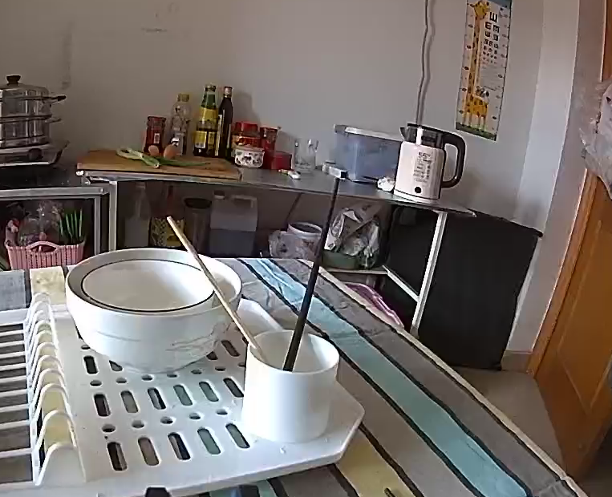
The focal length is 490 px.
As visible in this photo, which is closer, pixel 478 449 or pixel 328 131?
pixel 478 449

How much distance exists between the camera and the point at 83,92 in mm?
1530

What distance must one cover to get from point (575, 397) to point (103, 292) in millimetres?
1869

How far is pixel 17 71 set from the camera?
1.426 m

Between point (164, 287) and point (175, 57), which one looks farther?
point (175, 57)

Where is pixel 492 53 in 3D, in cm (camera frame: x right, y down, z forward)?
(84.1, -88.7, 194.9)

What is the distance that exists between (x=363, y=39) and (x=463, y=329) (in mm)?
1237

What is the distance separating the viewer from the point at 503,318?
2111 millimetres

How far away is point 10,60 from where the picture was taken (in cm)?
140.5

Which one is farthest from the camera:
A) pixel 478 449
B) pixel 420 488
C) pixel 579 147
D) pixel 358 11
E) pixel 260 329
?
pixel 579 147

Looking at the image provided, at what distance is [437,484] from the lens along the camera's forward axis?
344 mm

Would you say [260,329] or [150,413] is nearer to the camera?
[150,413]

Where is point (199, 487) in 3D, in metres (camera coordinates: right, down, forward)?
(-0.064, 0.148, 0.275)

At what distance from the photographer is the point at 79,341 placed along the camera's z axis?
0.432 metres

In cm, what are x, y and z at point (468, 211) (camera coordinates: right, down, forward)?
(53.8, -14.3, 157.4)

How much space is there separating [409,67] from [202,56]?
79.2cm

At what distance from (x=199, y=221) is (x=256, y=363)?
1.385 meters

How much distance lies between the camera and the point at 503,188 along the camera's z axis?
216.5 centimetres

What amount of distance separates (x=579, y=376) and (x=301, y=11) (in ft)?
5.567

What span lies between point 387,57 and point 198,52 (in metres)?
0.705

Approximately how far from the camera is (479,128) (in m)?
2.035

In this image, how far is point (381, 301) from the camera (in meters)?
1.766

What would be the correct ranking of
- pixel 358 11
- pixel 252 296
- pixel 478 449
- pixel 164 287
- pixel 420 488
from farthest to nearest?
pixel 358 11 → pixel 252 296 → pixel 164 287 → pixel 478 449 → pixel 420 488
